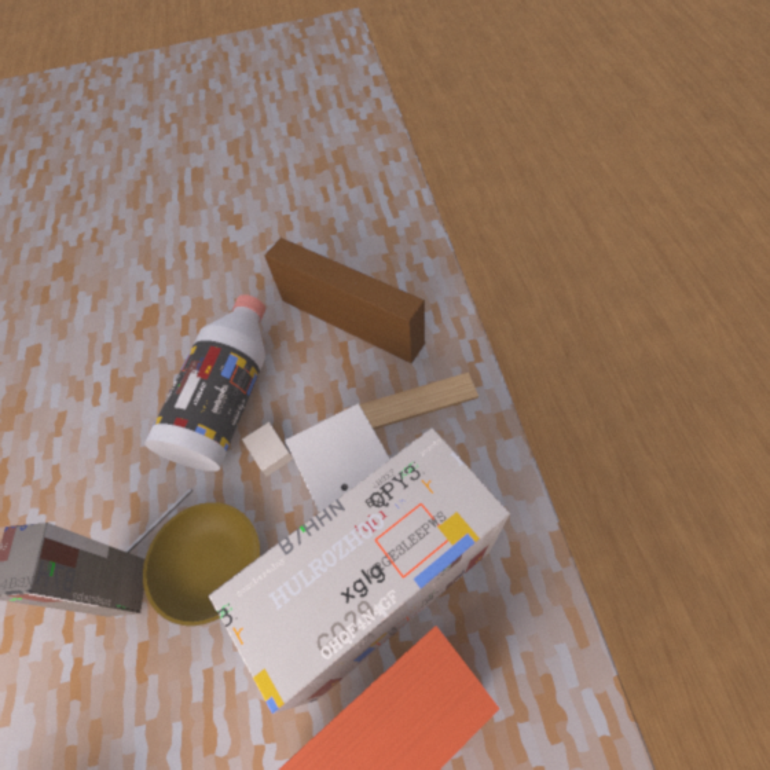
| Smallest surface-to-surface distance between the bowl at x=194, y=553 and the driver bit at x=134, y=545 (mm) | 24 |
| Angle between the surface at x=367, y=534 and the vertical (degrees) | 90 |
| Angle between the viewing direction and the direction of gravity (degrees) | 29 |
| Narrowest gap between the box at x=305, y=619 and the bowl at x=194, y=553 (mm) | 16 |
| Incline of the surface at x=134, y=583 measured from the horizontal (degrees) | 90 |
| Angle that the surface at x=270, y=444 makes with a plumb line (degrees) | 90 |
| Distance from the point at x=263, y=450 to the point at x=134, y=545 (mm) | 134 |
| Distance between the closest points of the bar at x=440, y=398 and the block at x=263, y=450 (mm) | 57 |
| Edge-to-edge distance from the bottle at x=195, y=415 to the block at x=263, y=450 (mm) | 8 |
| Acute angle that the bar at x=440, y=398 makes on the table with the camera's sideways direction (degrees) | 16 |
